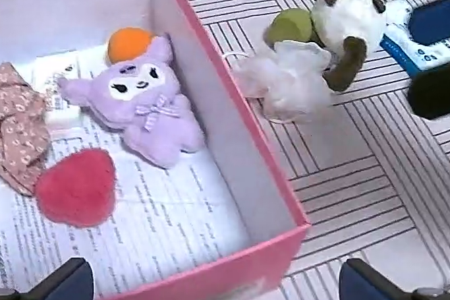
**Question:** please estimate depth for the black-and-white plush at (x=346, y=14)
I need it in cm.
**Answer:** 41.8 centimetres

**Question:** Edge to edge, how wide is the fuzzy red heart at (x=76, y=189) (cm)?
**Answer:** 5.7 centimetres

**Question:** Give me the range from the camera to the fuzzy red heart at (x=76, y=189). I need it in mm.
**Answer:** 334 millimetres

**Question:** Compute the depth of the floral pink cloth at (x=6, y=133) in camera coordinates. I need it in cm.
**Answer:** 33.2 centimetres

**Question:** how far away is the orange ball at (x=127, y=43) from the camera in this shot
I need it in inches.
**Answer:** 16.3 inches

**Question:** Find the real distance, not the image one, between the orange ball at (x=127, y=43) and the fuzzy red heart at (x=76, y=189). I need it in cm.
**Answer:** 14.5 centimetres

